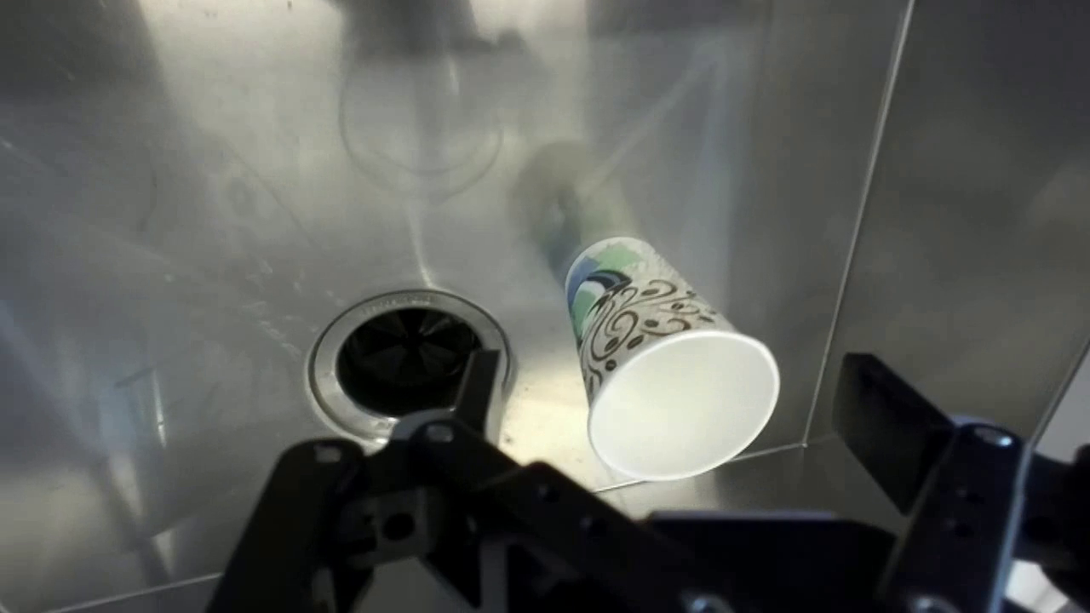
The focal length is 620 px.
If x increases rightward in the image, is the image x of the drain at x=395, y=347 minus the image x of the paper cup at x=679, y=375 negative or positive?
negative
If this photo were flipped left-to-right, would the drain appear to the left or right of the paper cup?
right
